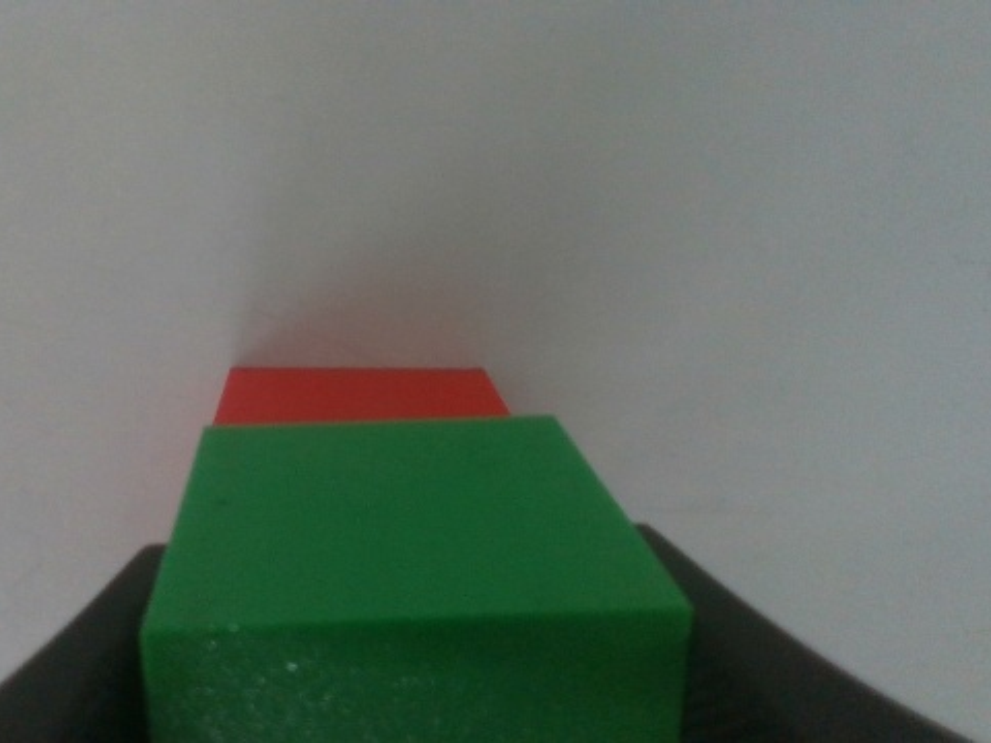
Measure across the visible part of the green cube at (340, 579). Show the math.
Actual span ≈ 5.2 cm
Edges: (160, 579), (669, 579)
Apparent span = 669 − 160 = 509 px
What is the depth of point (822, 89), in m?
0.17
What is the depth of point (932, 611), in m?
0.20
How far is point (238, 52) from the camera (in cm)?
16.5
